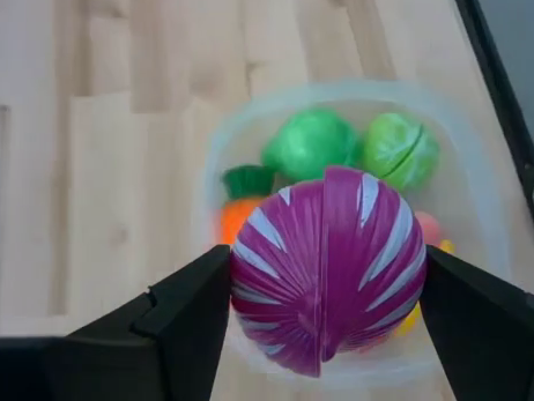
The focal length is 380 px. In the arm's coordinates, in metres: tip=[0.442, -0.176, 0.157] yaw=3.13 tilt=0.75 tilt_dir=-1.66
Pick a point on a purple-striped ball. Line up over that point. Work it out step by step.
Purple-striped ball: at (327, 268)
Going straight down, the gripper lands at: (323, 261)
Offset right in the picture: about -0.002 m
Offset up in the picture: about -0.006 m
Picture right, in the arm's axes = (cos(yaw), sin(yaw)) = (cos(3.13), sin(3.13)) = (-1.000, 0.012)
Picture up, in the arm's axes = (-sin(yaw), cos(yaw)) = (-0.012, -1.000)
Move = offset right * picture right + offset up * picture up = -0.002 * (-1.000, 0.012) + (-0.006) * (-0.012, -1.000) = (0.002, 0.006) m
New position = tip + move = (0.442, -0.176) + (0.002, 0.006) = (0.444, -0.170) m
Distance to move = sqrt(0.002^2 + 0.006^2) = 0.006 m
Lined up before moving (within 0.02 m)? 0.006 < 0.02, so yes
